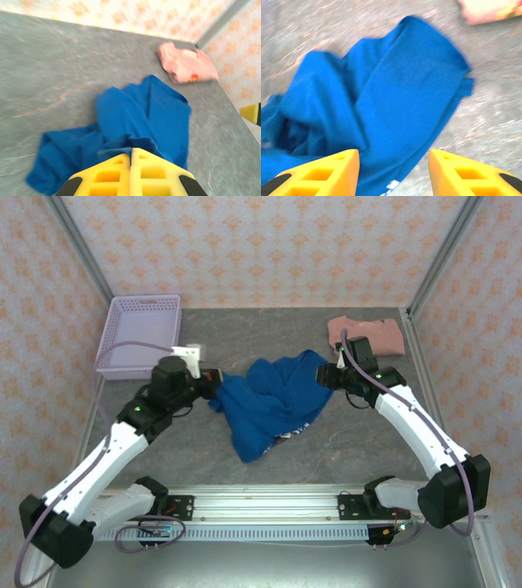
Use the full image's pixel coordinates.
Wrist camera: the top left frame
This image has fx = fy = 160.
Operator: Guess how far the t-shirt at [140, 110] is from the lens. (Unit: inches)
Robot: approx. 14.6 inches
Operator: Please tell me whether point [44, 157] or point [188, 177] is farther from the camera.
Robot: point [44, 157]
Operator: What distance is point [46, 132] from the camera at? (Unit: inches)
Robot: approx. 11.7 inches
